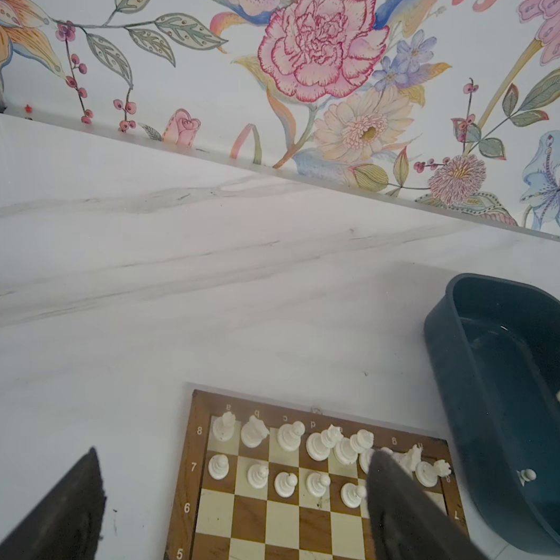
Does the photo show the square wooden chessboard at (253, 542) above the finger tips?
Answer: no
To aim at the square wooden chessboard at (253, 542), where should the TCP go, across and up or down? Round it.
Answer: 1 cm right / 19 cm down
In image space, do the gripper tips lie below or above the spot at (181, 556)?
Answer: above
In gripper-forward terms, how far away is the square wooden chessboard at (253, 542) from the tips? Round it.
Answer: 8 cm
